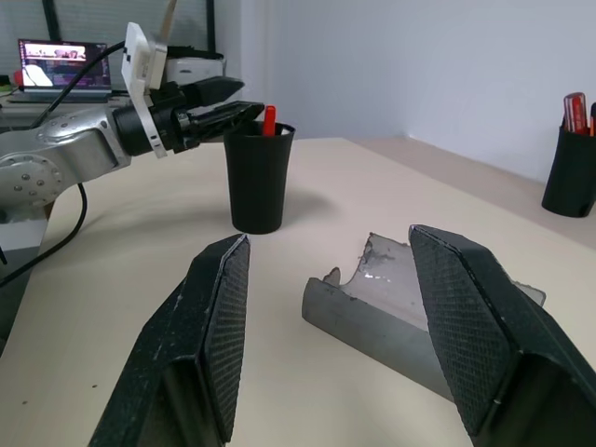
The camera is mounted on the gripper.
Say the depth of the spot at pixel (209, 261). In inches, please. Approx. 3.1 in.
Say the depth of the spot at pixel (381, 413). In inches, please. Approx. 8.7 in.
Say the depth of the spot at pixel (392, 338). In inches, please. Approx. 9.7 in.
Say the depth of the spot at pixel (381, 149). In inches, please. Approx. 31.8 in.
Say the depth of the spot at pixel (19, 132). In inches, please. Approx. 13.1 in.
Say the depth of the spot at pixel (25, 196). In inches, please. Approx. 12.6 in.
